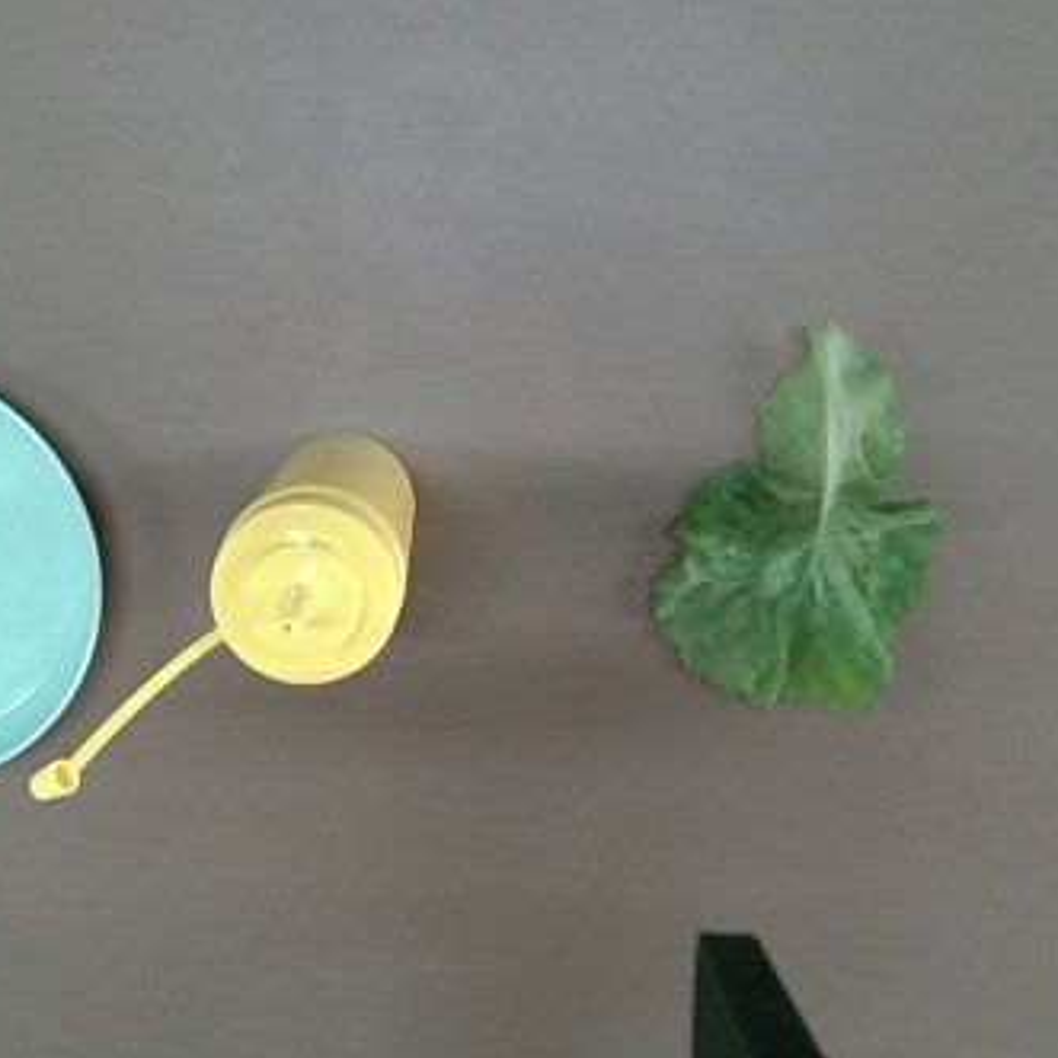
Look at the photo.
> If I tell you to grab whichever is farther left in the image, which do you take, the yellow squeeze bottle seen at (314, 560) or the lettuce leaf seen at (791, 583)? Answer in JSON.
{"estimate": "the yellow squeeze bottle"}
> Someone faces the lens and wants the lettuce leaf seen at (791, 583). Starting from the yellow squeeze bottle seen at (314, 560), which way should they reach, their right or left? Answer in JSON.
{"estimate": "left"}
